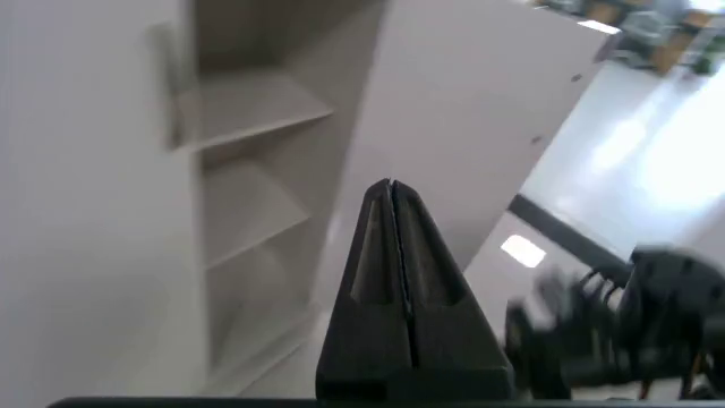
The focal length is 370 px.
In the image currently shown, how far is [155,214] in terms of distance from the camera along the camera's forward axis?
0.957 feet

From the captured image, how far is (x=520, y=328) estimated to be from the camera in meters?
0.34

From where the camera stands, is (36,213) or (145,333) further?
(145,333)

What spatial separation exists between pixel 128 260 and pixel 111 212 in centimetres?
4.9

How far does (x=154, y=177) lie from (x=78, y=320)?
127 millimetres

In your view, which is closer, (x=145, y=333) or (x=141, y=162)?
(x=141, y=162)

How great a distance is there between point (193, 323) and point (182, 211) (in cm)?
15.5

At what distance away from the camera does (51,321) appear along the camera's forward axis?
265mm

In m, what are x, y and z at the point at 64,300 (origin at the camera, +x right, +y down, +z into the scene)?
(-0.215, 0.066, 0.265)

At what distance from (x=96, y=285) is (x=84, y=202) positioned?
7.5cm

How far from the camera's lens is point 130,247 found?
0.942 ft

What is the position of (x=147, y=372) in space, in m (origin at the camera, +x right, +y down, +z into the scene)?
(-0.223, 0.169, 0.383)

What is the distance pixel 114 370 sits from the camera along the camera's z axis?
34.2cm

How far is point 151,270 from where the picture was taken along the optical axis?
31.5 cm

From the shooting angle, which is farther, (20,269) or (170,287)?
(170,287)

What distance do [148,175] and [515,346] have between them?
33.5 centimetres

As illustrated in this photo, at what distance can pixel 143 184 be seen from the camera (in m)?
0.27

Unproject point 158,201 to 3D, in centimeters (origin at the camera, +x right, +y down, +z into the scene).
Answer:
(-15.9, -0.6, 28.7)

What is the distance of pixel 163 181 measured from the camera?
282 millimetres

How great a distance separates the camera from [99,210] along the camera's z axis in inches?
9.93
